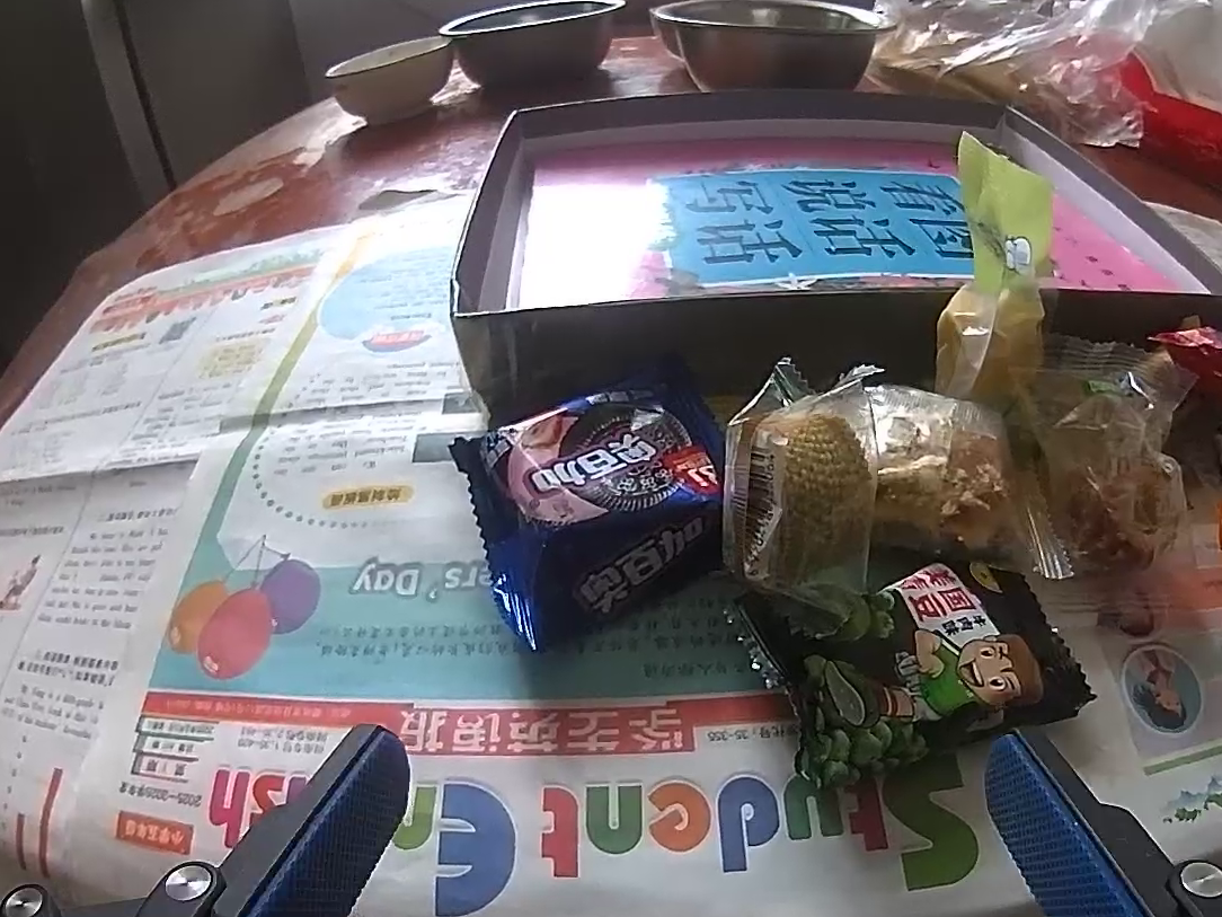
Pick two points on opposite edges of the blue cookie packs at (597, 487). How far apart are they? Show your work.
Real size ≈ 5.6 cm
Endpoints: (567, 402), (640, 604)
Apparent size = √((640 − 567)² + (604 − 402)²) = 215 px
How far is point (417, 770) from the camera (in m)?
0.144
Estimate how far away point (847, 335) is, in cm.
20.6
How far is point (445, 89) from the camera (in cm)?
52.9
